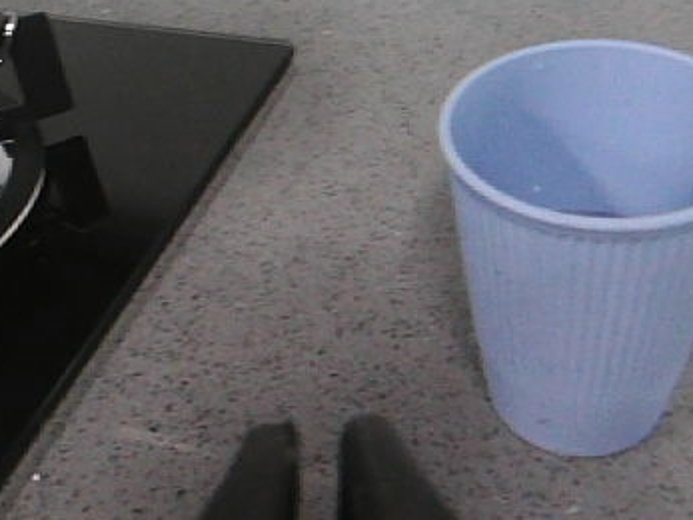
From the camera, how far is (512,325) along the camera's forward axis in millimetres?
268

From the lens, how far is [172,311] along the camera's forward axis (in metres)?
0.370

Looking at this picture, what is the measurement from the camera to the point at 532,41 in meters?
0.485

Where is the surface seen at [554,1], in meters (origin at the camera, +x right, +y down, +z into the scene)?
(0.109, -0.135, 0.511)

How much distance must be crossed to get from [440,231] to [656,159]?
117 mm

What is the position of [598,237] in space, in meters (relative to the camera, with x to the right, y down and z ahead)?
(0.058, -0.005, 0.227)

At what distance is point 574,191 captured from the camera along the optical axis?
1.013ft

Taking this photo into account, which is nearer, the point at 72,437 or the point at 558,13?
the point at 72,437

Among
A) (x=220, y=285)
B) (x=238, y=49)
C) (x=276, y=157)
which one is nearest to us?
(x=220, y=285)

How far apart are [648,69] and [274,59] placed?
24.1 cm

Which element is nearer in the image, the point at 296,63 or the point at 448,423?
the point at 448,423

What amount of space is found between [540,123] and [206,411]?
14.6cm

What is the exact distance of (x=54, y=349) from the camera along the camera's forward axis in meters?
0.350

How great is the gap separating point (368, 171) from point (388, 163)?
0.034 feet

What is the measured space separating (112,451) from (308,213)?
13.1 cm

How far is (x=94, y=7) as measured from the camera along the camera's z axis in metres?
0.550

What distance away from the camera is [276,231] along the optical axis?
39.9cm

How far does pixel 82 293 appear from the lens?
371mm

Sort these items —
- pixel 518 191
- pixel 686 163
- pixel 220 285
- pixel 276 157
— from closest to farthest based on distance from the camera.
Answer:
pixel 686 163, pixel 518 191, pixel 220 285, pixel 276 157

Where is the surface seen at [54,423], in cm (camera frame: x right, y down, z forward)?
(-10.0, 5.5, 33.5)

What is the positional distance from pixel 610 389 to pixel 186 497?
13.4 centimetres

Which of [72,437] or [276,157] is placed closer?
[72,437]

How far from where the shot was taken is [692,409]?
0.317m
